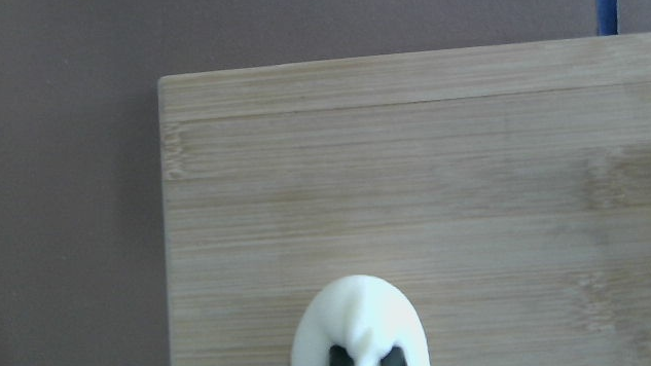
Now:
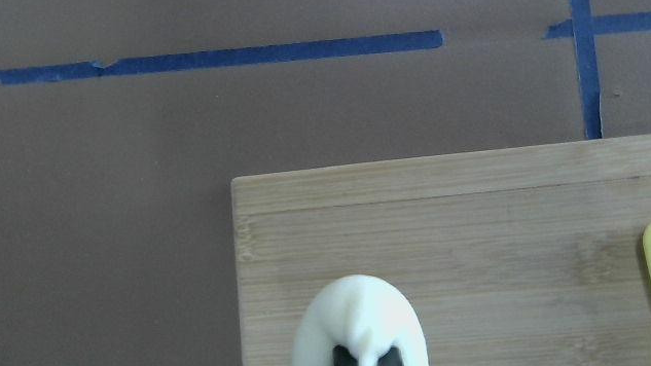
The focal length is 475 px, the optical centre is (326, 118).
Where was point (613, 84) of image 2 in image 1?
out of view
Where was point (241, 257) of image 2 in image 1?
[168, 174]
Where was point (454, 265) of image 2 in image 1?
[436, 186]
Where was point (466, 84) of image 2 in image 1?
out of view
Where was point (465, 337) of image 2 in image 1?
[447, 273]
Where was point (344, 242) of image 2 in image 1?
[300, 156]
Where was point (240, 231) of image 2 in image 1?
[168, 142]
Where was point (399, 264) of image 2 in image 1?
[368, 184]
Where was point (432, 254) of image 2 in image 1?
[410, 172]
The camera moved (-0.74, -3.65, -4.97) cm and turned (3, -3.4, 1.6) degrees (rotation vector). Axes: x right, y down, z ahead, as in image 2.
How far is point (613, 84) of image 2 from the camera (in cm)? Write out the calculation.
In image 1: out of view, so can't triangulate
Estimated depth ~ 24.7 cm
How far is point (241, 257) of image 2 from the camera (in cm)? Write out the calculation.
In image 1: (168, 174)
Lens distortion: small
Without the rotation = (168, 174) rotated by (-3, 3.4, -1.6) degrees = (200, 202)
Shift in y = 202 - 257 = -55 px
Pixels from centre = 202 - 118 = 84 px
Depth = (focal length * move down - pixels from centre * move ahead) / shift = (475 * (-3.65) - 84 * (-4.97)) / (-55) = (-1733.75 - (-417.48)) / (-55) = -1316.27 / (-55) = 23.9 cm
